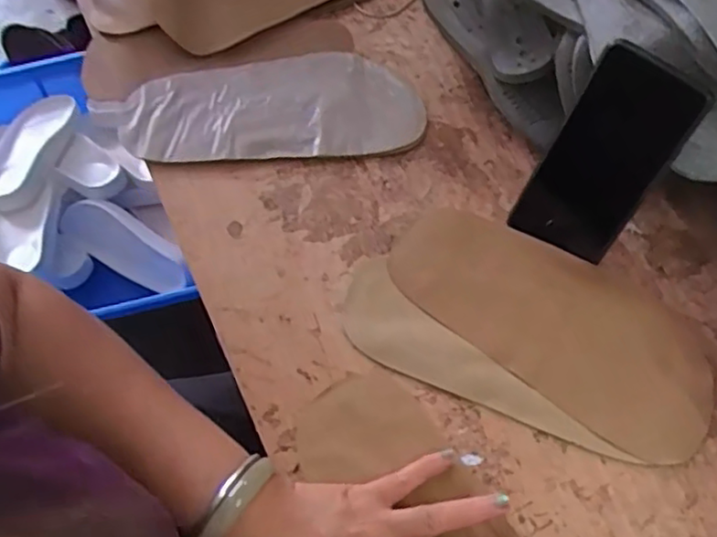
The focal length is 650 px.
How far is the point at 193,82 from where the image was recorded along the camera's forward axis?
613mm

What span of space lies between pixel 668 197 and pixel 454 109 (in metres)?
0.197

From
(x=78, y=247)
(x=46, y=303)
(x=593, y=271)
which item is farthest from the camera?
(x=78, y=247)

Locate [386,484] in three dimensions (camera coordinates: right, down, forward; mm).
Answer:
(18, 141, 426)

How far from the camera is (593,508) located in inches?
16.78

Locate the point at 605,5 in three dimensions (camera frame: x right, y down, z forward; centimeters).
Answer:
(18.1, -19.3, 46.6)

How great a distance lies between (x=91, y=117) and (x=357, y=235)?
2.584 feet

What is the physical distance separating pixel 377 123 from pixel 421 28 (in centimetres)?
12.4

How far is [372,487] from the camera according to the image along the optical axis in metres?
0.425

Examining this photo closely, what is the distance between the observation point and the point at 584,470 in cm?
43.6

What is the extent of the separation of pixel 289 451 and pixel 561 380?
0.656ft

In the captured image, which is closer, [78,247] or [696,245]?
[696,245]

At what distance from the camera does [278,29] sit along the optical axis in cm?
62.5

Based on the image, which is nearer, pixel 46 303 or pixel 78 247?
pixel 46 303

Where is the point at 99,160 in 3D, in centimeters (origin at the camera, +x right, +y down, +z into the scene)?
(-43.1, -18.1, 112.1)

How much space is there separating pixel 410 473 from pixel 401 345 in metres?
0.092

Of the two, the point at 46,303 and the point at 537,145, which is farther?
the point at 537,145

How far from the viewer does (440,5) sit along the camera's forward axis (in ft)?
2.072

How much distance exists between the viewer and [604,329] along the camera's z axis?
0.471 metres

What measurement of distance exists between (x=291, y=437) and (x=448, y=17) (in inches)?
15.91

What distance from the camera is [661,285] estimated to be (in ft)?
1.609

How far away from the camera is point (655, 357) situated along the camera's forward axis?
0.463m

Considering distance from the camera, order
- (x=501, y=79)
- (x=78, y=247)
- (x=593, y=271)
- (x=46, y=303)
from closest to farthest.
(x=46, y=303) < (x=593, y=271) < (x=501, y=79) < (x=78, y=247)
